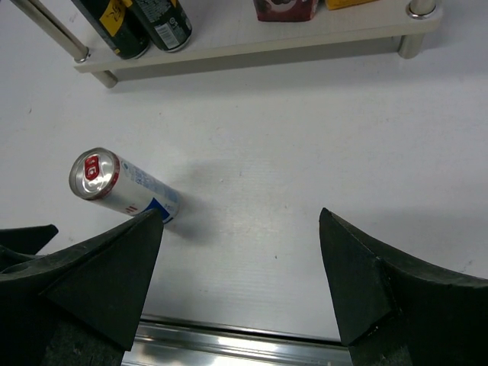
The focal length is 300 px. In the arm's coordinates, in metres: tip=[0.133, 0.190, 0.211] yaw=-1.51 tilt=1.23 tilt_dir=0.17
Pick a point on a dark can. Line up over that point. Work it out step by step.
Dark can: pixel (117, 26)
Going straight down, the gripper lands at: (298, 257)
Offset right in the picture: about -0.194 m
Offset up in the picture: about 0.270 m
Picture right, in the arm's axes = (cos(yaw), sin(yaw)) = (cos(-1.51), sin(-1.51)) = (0.061, -0.998)
Picture up, in the arm's axes = (-sin(yaw), cos(yaw)) = (0.998, 0.061)
Move = offset right * picture right + offset up * picture up = -0.194 * (0.061, -0.998) + 0.270 * (0.998, 0.061) = (0.258, 0.210) m
Goal = tip + move = (0.133, 0.190) + (0.258, 0.210) = (0.391, 0.400) m
Length of the move = sqrt(0.258^2 + 0.210^2) = 0.333 m
Lined up to begin with (within 0.02 m)? 0.333 >= 0.02, so no
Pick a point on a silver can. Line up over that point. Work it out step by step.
Silver can: pixel (104, 179)
Going straight down, the gripper lands at: (298, 257)
Offset right in the picture: about -0.159 m
Offset up in the picture: about 0.060 m
Picture right, in the arm's axes = (cos(yaw), sin(yaw)) = (cos(-1.51), sin(-1.51)) = (0.061, -0.998)
Picture up, in the arm's axes = (-sin(yaw), cos(yaw)) = (0.998, 0.061)
Move = offset right * picture right + offset up * picture up = -0.159 * (0.061, -0.998) + 0.060 * (0.998, 0.061) = (0.050, 0.162) m
Goal = tip + move = (0.133, 0.190) + (0.050, 0.162) = (0.183, 0.352) m
Length of the move = sqrt(0.050^2 + 0.162^2) = 0.170 m
Lined up to begin with (within 0.02 m)? 0.170 >= 0.02, so no
